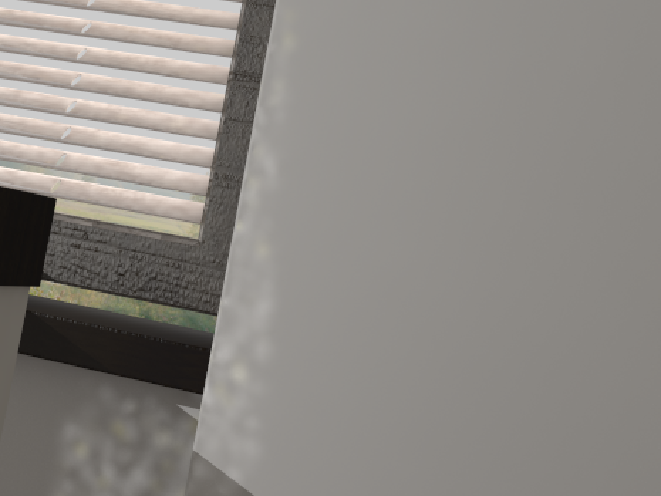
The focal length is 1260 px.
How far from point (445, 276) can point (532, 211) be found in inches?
3.9

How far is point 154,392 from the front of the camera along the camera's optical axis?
136 centimetres

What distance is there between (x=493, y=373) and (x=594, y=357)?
9 cm

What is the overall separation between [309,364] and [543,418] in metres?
0.22

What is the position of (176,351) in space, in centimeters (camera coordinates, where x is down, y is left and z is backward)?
(11, 16, -130)

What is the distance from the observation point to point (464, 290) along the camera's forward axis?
1203mm

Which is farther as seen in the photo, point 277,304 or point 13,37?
point 13,37

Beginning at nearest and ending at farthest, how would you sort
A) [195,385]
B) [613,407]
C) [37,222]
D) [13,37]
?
[37,222], [613,407], [195,385], [13,37]

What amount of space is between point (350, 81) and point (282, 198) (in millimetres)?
131

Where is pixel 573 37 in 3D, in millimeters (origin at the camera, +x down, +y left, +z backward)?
(-196, -224, -1196)

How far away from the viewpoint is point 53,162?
62.4 inches

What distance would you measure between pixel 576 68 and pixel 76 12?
1069 cm

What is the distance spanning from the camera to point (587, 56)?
1194mm

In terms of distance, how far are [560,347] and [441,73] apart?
0.28m

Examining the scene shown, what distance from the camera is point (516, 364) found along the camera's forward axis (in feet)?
3.92

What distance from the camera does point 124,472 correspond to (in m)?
1.36

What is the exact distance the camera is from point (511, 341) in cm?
119

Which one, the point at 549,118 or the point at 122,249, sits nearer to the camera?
the point at 549,118

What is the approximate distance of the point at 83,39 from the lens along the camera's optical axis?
11.5m

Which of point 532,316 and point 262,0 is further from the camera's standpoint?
point 262,0

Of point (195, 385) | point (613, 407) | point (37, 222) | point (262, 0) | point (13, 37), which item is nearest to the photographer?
point (37, 222)

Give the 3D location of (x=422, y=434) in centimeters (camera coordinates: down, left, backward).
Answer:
(17, -8, -120)

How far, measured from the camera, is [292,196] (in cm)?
123
